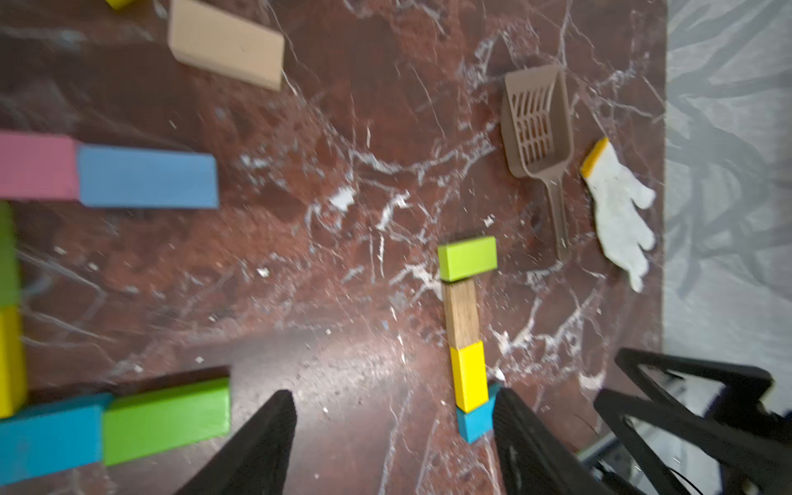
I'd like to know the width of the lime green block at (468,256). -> 32 millimeters
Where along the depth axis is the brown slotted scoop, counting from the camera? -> 315 millimeters
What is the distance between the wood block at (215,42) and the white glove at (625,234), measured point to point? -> 511 millimeters
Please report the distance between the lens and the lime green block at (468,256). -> 262 millimeters
